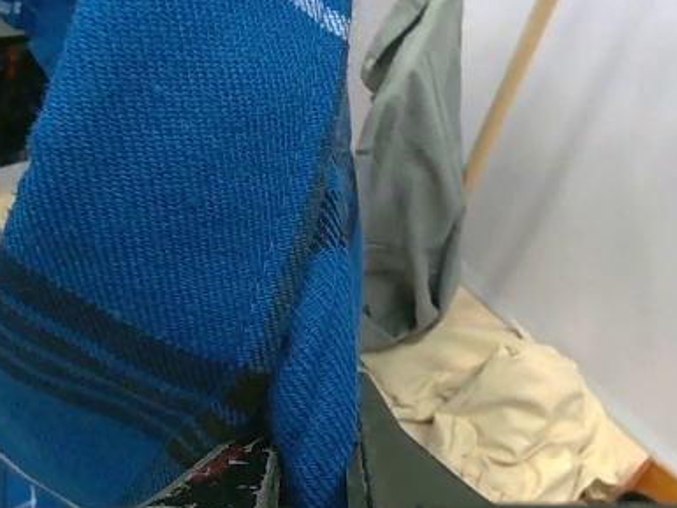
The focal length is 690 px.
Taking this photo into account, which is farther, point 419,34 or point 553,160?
point 553,160

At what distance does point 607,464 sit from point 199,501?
851 millimetres

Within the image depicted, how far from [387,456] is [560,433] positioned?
745 millimetres

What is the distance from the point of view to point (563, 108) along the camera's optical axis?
93.6 cm

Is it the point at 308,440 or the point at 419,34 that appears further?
the point at 419,34

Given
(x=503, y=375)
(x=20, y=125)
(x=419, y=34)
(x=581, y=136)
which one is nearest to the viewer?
(x=20, y=125)

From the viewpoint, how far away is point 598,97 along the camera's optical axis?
896 millimetres

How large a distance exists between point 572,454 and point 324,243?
30.14 inches

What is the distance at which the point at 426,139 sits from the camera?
1.929 feet

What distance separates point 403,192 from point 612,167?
0.41 meters

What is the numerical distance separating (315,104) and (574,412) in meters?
0.79

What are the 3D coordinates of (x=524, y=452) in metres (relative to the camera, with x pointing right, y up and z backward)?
(0.205, -0.219, -0.746)

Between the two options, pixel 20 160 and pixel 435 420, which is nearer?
pixel 20 160

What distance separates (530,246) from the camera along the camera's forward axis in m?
1.02

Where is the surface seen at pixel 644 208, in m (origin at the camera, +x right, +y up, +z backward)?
(0.391, 0.058, -0.875)

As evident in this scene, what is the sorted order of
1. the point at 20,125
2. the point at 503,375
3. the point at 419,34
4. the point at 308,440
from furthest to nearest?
the point at 503,375 > the point at 419,34 > the point at 20,125 > the point at 308,440

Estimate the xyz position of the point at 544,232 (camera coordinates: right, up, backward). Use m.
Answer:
(0.298, 0.030, -0.993)

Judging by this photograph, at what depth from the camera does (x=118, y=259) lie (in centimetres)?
9.5

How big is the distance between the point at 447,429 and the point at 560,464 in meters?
0.14

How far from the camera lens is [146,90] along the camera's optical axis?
8.9 centimetres

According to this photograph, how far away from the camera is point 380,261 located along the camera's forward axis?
71.0cm

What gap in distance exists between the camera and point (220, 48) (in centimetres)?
9.1

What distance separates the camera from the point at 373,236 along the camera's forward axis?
0.67 metres
